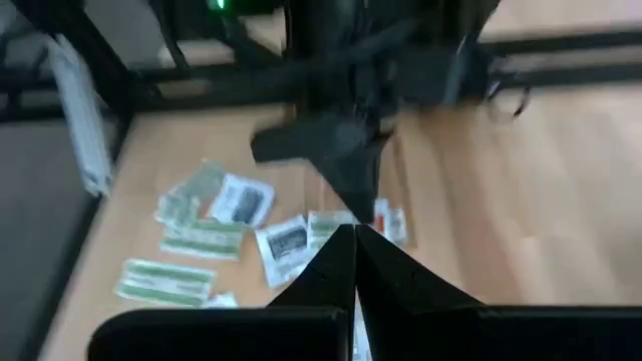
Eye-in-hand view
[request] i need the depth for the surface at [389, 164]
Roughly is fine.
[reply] 33 cm
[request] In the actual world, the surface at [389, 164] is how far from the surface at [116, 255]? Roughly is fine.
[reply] 27 cm
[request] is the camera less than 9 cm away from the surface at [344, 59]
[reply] no
